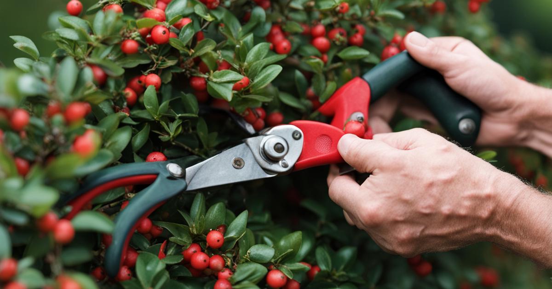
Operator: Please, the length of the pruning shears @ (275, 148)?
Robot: About 22.5 cm.
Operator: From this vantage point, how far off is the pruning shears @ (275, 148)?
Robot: Estimated at 37.4 cm.
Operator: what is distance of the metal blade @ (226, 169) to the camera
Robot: The depth is 36.9 cm.
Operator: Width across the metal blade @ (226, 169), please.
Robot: 1.7 cm or so.
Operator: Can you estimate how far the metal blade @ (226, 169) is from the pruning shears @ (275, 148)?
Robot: That's roughly 2.9 cm.
